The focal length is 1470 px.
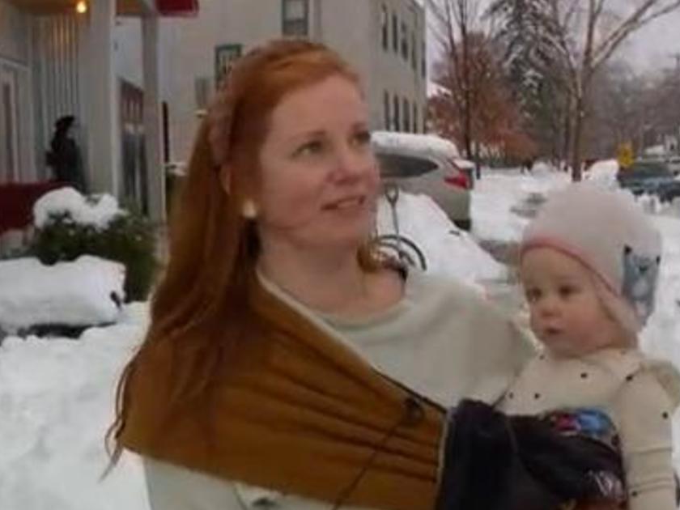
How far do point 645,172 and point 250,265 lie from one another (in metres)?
39.1

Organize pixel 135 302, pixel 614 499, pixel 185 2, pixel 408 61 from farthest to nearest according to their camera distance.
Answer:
pixel 408 61
pixel 185 2
pixel 135 302
pixel 614 499

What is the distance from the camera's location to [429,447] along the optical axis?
1.92m

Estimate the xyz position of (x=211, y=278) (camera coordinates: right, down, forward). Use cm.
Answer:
(-17, 3, 200)

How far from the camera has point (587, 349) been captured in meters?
2.13

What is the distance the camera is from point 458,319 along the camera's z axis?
6.96ft

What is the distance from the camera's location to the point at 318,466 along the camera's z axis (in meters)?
1.89

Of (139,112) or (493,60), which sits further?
(493,60)

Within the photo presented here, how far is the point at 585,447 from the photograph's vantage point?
192cm

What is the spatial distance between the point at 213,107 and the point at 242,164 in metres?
0.09

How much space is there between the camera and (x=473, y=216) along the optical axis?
2855 centimetres

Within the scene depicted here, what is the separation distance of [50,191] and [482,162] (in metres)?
61.3

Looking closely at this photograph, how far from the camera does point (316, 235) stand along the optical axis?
1999 mm

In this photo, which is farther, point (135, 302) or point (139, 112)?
point (139, 112)

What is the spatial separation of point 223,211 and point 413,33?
183 ft

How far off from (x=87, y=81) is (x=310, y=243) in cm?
1474

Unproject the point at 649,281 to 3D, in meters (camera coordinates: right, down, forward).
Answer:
(0.48, 0.04, 2.25)

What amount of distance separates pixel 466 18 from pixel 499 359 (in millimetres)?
49830

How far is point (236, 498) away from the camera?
6.27 feet

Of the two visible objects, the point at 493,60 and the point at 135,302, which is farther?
the point at 493,60

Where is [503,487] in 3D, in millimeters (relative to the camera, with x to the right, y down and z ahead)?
(206, 293, 1844)

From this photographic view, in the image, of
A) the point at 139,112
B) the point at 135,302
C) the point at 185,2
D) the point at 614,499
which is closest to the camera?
the point at 614,499

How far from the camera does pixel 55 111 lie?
59.2ft
